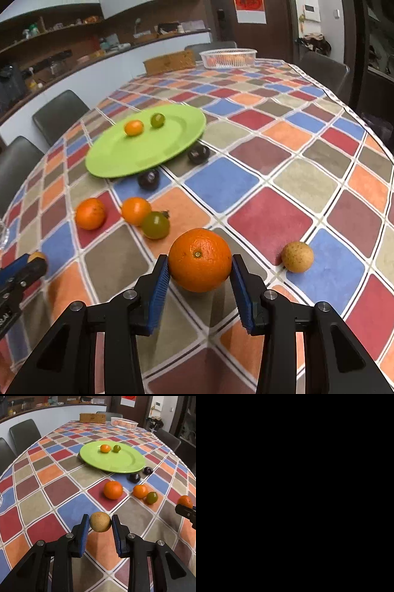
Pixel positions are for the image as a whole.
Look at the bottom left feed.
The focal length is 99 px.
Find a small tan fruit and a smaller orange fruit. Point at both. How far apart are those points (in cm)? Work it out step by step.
Small tan fruit: pixel (100, 522), depth ~ 10.9 cm
Smaller orange fruit: pixel (140, 491), depth ~ 19.6 cm
Offset across the image ~ 9.0 cm
Depth offset = 19.6 - 10.9 = 8.7 cm
Straight-line distance = sqrt(offset across the image**2 + depth offset**2) = sqrt(9.0**2 + 8.7**2) = 12.5 cm
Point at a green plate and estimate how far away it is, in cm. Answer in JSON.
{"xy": [113, 459], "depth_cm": 30.4}
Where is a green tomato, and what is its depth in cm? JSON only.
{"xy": [151, 497], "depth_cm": 19.1}
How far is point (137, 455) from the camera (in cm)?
31.9
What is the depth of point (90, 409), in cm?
134.6
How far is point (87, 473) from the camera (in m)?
0.251
